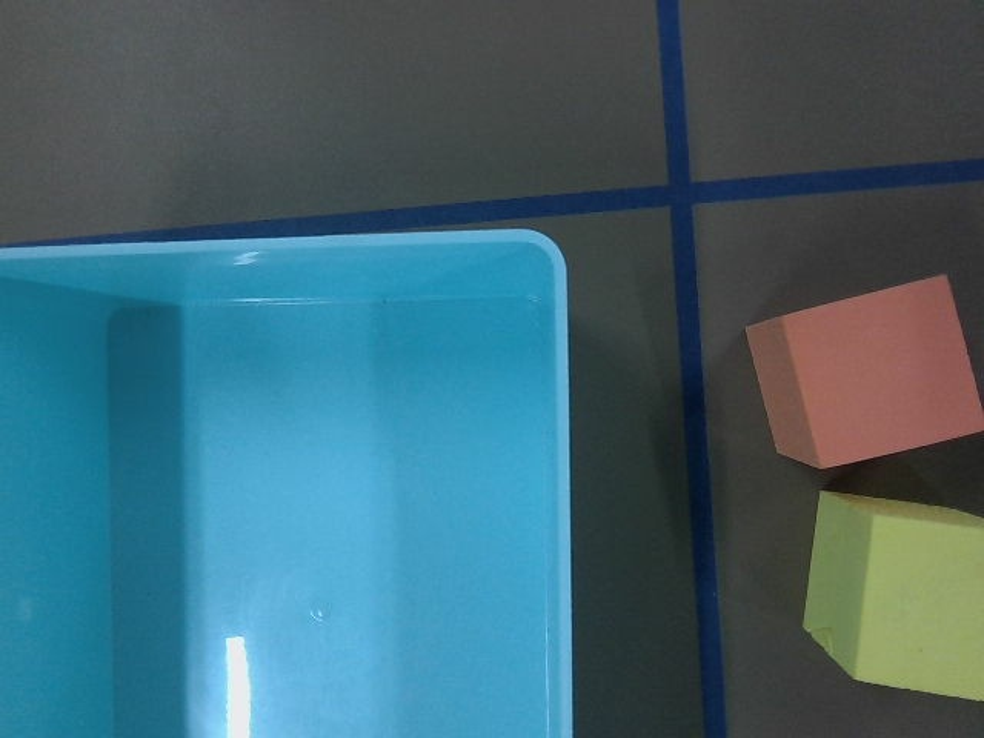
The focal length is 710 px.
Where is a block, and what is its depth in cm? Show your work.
Location: (866, 377)
Edges: (846, 300), (885, 454)
Span in the image = sqrt((885 - 846)^2 + (454 - 300)^2) = 159 px
Physical span ≈ 6.1 cm
Depth = focal length * physical span / span in the image = 710 * 6.1 / 159 = 27.2 cm
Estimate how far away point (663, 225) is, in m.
0.34
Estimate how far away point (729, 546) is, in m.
0.34
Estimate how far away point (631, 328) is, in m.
0.34
